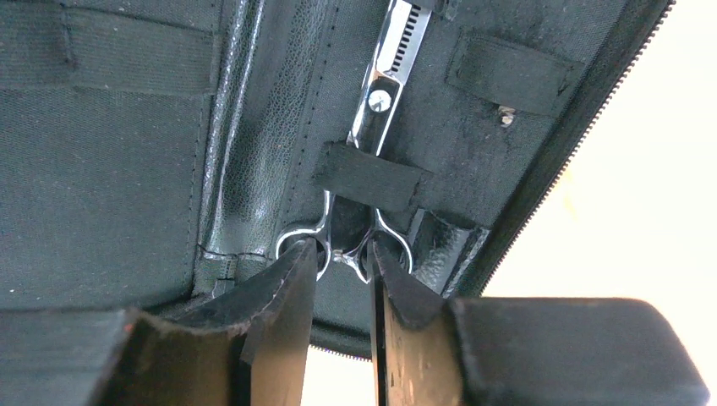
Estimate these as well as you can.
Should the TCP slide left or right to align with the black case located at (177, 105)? Left, no doubt.
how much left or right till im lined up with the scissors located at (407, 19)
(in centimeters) Roughly 2.1 cm right.
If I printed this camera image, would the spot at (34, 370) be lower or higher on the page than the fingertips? In the camera image, the spot at (34, 370) appears lower than the fingertips.
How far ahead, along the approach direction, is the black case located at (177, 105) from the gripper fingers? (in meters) 0.012 m from the fingertips.
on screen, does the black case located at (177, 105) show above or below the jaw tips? The black case located at (177, 105) appears above the jaw tips in the image.
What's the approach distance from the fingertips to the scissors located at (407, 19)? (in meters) Around 0.029 m to go.
